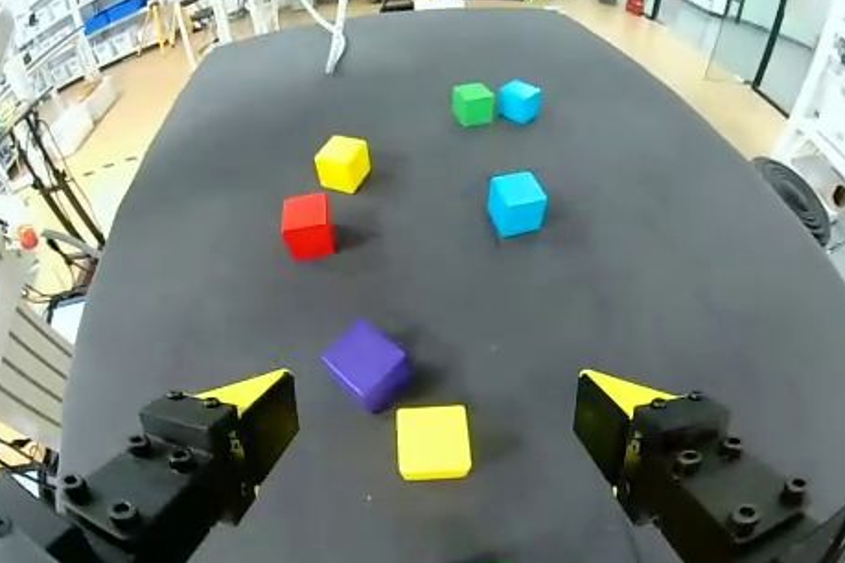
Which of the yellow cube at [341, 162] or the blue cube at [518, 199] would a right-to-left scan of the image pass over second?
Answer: the yellow cube
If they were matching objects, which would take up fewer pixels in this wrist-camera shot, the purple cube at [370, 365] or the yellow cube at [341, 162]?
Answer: the yellow cube
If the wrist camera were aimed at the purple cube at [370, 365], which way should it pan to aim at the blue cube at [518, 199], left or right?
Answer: right
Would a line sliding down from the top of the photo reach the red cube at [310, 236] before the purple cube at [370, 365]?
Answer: yes
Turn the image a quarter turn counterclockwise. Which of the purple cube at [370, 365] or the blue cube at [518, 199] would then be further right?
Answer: the purple cube
